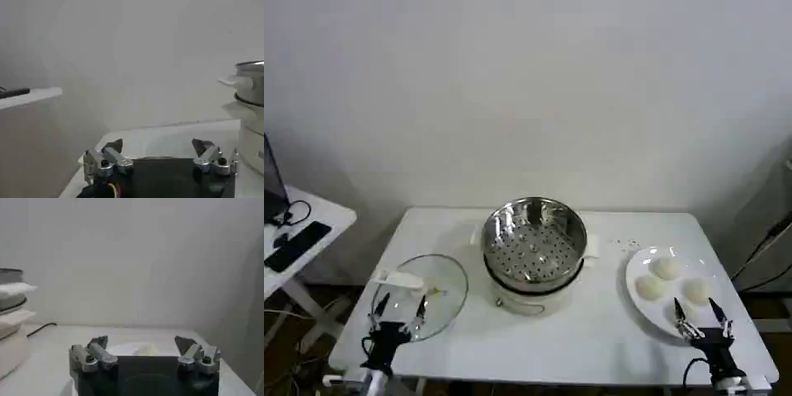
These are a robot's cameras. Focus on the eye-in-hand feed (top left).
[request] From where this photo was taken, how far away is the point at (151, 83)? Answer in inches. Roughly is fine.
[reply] Estimated at 27 in.
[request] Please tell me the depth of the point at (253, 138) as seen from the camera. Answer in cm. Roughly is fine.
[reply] Roughly 33 cm.
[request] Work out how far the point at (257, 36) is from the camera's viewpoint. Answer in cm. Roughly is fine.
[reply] About 59 cm from the camera.
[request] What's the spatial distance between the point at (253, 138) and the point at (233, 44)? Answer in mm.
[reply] Somewhere around 412 mm.
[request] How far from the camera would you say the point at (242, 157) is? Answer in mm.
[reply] Approximately 378 mm.
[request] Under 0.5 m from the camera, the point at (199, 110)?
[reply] nope
